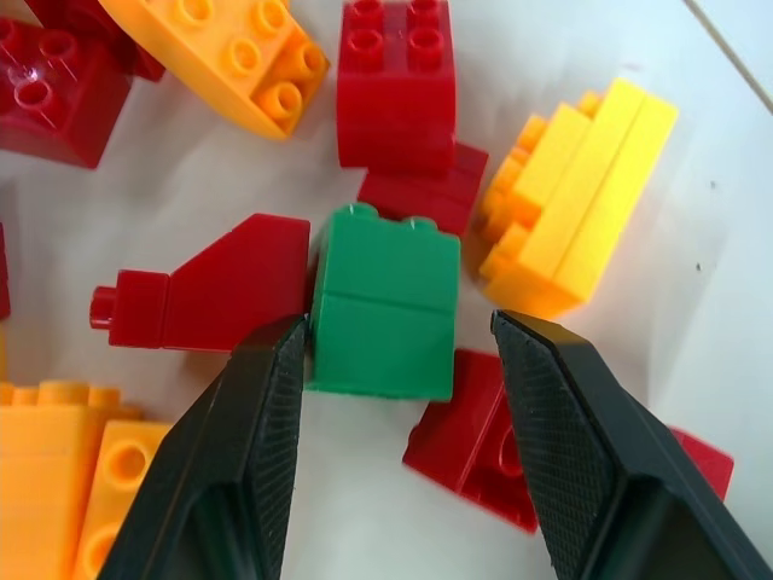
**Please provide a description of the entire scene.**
Red, yellow-orange and green toy building bricks are scattered over a pale, lightly speckled surface. Two dark gripper fingers reach in from the bottom of the view, on either side of a green piece near the centre.

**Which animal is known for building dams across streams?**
The beaver

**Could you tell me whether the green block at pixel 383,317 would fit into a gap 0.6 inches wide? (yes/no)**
No.

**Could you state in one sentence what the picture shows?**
The picture shows a dark two-fingered gripper positioned around a green toy block among red and yellow-orange bricks on a light surface.

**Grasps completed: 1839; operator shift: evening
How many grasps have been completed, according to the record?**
The record states that 1839 grasps have been completed.

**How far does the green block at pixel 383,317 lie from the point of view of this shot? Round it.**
4 inches.

